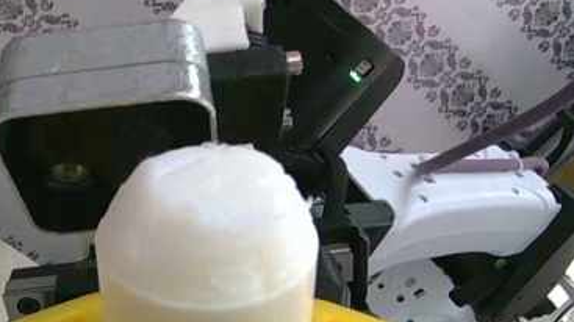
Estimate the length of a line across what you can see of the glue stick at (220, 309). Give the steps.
Actual size ≈ 2.1 cm
Edge pixels: (104, 309), (312, 309)
Size in pixels = 312 - 104 = 208 px
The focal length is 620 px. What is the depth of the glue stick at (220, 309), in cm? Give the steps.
Distance = focal length × actual size / size in pixels = 620 × 2.1 / 208 = 6.3 cm
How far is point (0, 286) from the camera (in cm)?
63.8
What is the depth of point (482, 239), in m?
0.380
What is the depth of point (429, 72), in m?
0.739
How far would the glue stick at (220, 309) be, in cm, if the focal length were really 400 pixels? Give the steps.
Distance = focal length × actual size / size in pixels = 400 × 2.1 / 208 = 4.0 cm
